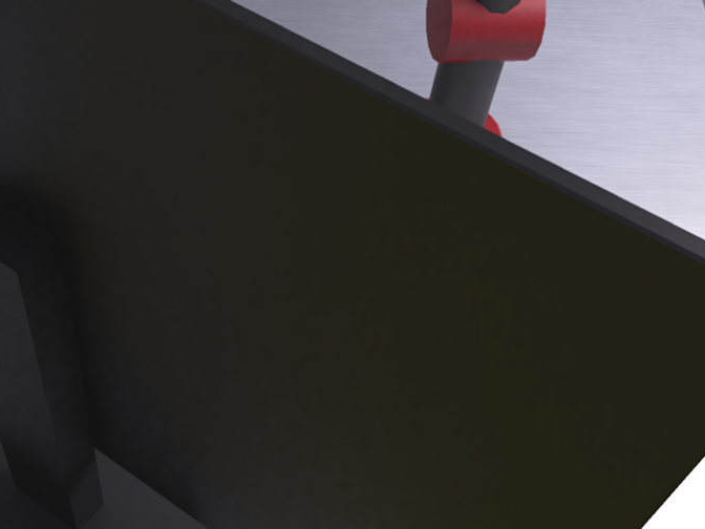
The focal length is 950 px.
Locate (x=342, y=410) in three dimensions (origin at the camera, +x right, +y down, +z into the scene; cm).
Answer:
(-0.4, 5.8, 37.4)

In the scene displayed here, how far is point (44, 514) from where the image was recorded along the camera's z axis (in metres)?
0.612

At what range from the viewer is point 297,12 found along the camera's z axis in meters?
1.001

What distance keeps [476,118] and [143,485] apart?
0.416m

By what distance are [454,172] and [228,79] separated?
0.255 feet

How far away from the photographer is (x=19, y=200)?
0.416m

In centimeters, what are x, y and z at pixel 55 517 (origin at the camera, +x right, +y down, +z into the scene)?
(-19.4, 16.5, 61.1)

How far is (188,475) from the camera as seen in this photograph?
0.510 m

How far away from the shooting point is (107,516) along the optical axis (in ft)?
2.023

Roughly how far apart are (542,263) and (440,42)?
0.530 m

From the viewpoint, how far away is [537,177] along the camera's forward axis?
24.5 cm

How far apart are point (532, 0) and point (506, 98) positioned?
215mm

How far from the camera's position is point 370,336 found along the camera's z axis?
0.331 m

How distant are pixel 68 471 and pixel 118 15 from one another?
33.4 cm

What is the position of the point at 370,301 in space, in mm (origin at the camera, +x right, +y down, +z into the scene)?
(6, 12, 318)

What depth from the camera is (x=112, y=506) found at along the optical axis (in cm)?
62.1

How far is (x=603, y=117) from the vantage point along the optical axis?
3.129 feet
